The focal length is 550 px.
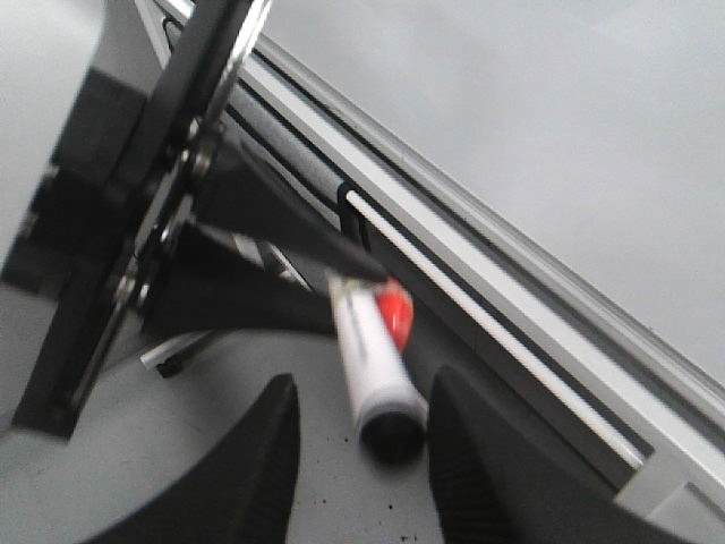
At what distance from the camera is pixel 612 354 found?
0.305 m

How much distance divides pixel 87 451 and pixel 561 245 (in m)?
1.115

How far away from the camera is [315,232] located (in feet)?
0.568

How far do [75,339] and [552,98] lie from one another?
19.6 centimetres

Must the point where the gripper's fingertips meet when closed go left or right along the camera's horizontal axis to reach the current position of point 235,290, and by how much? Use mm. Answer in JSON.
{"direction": "left", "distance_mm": 42}

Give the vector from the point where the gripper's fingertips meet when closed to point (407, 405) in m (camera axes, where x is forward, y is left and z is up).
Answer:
(0.009, -0.008, -0.001)

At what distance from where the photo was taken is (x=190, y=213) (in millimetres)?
186

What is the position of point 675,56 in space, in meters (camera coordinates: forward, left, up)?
(0.177, -0.098, 0.065)

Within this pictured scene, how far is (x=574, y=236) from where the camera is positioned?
0.857 feet

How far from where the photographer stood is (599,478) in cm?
39.5

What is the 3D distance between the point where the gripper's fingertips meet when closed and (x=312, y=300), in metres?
0.074

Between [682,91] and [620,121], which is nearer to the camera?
[682,91]

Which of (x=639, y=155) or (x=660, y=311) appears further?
(x=660, y=311)

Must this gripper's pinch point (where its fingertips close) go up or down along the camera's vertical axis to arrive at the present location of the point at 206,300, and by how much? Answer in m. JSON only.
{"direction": "up", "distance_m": 0.020}

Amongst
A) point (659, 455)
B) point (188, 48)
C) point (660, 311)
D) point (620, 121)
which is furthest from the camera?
point (659, 455)

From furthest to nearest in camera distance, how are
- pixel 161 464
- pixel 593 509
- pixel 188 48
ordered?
pixel 161 464
pixel 188 48
pixel 593 509

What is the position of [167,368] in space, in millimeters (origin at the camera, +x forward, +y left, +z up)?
(1178, 423, -229)

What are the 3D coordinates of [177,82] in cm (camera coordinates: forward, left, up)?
(15.3, 5.2, 4.9)

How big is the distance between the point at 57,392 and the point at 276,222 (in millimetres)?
86

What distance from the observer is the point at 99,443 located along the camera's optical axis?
1.109 m

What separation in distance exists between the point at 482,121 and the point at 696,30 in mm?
114

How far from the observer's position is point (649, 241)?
226mm

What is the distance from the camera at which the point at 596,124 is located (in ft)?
0.710

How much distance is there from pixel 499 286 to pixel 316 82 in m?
0.200

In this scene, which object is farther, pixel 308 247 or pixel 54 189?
pixel 308 247

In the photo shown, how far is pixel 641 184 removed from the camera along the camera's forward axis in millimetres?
214

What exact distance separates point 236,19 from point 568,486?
143 millimetres
